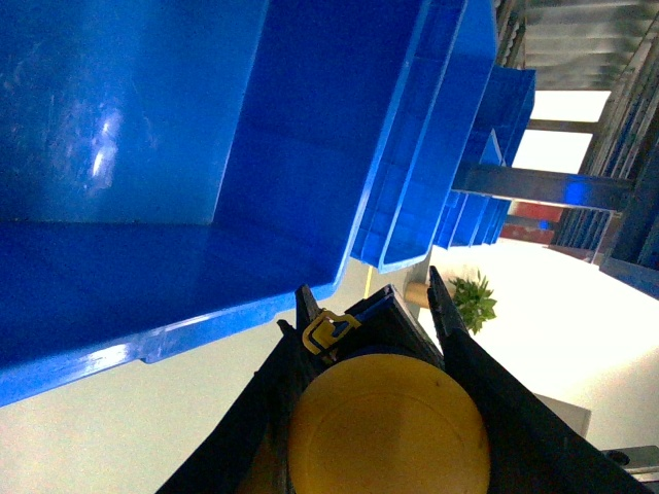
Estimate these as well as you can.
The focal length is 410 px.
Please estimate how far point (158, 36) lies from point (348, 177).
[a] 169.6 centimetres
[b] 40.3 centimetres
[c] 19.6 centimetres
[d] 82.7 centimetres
[c]
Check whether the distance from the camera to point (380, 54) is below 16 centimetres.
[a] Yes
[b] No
[b]
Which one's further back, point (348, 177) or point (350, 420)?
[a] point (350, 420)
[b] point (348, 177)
[b]
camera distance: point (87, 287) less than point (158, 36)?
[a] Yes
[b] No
[a]
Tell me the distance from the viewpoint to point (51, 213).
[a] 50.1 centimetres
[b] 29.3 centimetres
[b]
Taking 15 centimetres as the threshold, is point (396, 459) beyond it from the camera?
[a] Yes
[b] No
[b]
